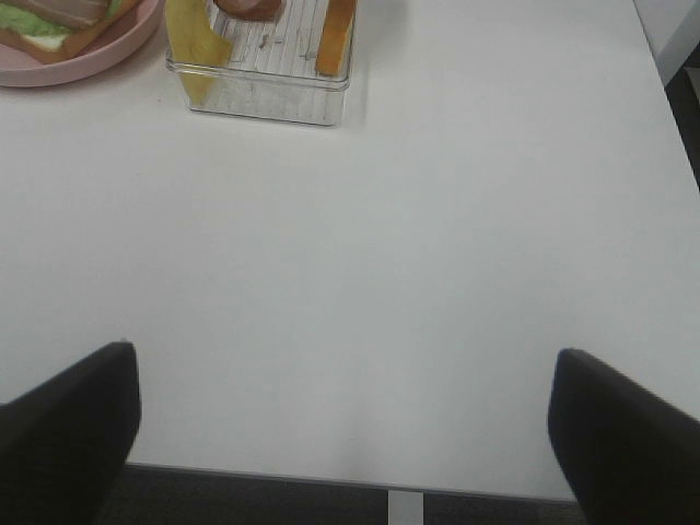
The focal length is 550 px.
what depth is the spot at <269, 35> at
about 47.8 centimeters
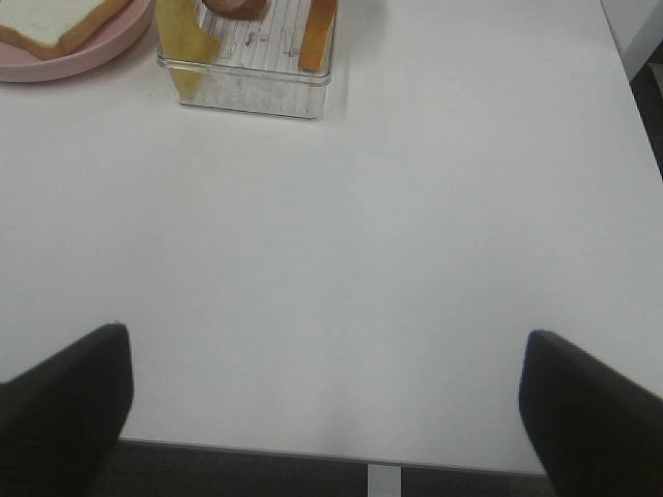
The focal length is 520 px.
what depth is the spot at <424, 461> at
about 30.2 centimeters
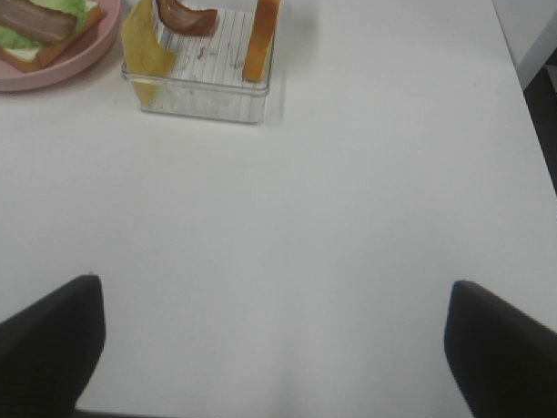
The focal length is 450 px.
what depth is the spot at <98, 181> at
about 39.2 centimeters
